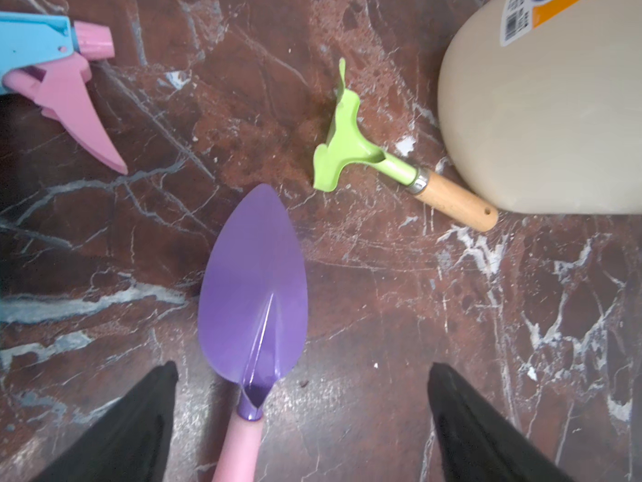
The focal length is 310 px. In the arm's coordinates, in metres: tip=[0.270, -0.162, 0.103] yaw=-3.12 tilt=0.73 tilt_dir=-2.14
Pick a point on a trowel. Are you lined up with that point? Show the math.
Trowel: pixel (252, 285)
Going straight down, the gripper lands at: (242, 329)
Gap right in the picture ~ 0.006 m
Gap up in the picture ~ 0.019 m
Picture right, in the arm's axes = (cos(yaw), sin(yaw)) = (cos(-3.12), sin(-3.12)) = (-1.000, -0.022)
Picture up, in the arm's axes = (-sin(yaw), cos(yaw)) = (0.022, -1.000)
Move = gap right * picture right + gap up * picture up = 0.006 * (-1.000, -0.022) + 0.019 * (0.022, -1.000) = (-0.006, -0.019) m
Target = tip + move = (0.270, -0.162) + (-0.006, -0.019) = (0.264, -0.181) m
Length of the move = sqrt((-0.006)**2 + (-0.019)**2) = 0.01992 m
Lined up (within 0.02 m)? 0.01992 < 0.02, so yes
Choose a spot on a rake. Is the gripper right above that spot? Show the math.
Rake: pixel (343, 151)
Going straight down, the gripper lands at: (242, 329)
Gap right in the picture ~ 0.073 m
Gap up in the picture ~ 0.098 m
Picture right, in the arm's axes = (cos(yaw), sin(yaw)) = (cos(-3.12), sin(-3.12)) = (-1.000, -0.022)
Picture up, in the arm's axes = (-sin(yaw), cos(yaw)) = (0.022, -1.000)
Move = gap right * picture right + gap up * picture up = 0.073 * (-1.000, -0.022) + 0.098 * (0.022, -1.000) = (-0.071, -0.100) m
Target = tip + move = (0.270, -0.162) + (-0.071, -0.100) = (0.199, -0.262) m
Length of the move = sqrt((-0.071)**2 + (-0.100)**2) = 0.123 m
Lined up (within 0.02 m)? 0.123 >= 0.02, so no
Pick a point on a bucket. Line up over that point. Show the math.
Bucket: pixel (575, 123)
Going straight down, the gripper lands at: (242, 329)
Gap right in the picture ~ 0.167 m
Gap up in the picture ~ 0.101 m
Picture right, in the arm's axes = (cos(yaw), sin(yaw)) = (cos(-3.12), sin(-3.12)) = (-1.000, -0.022)
Picture up, in the arm's axes = (-sin(yaw), cos(yaw)) = (0.022, -1.000)
Move = gap right * picture right + gap up * picture up = 0.167 * (-1.000, -0.022) + 0.101 * (0.022, -1.000) = (-0.165, -0.105) m
Target = tip + move = (0.270, -0.162) + (-0.165, -0.105) = (0.105, -0.267) m
Length of the move = sqrt((-0.165)**2 + (-0.105)**2) = 0.196 m
Lined up before the move (within 0.02 m)? 0.196 >= 0.02, so no
